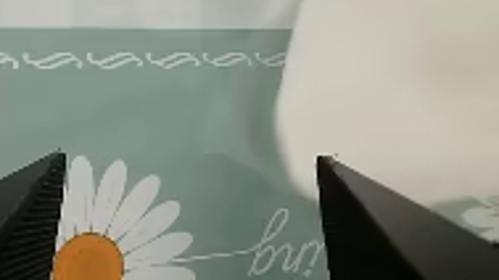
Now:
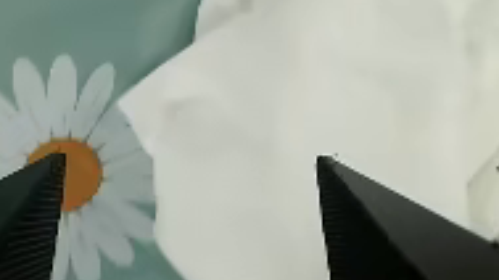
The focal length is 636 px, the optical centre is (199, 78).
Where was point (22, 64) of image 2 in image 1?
hidden
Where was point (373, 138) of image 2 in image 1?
hidden
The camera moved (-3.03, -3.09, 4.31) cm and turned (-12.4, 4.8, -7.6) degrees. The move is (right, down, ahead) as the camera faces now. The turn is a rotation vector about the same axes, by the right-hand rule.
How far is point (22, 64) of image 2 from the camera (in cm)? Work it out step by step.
In image 1: hidden, so can't triangulate
Depth by eye ≈ 28.7 cm
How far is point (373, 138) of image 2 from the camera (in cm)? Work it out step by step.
In image 1: hidden, so can't triangulate
Depth by eye ≈ 37.4 cm
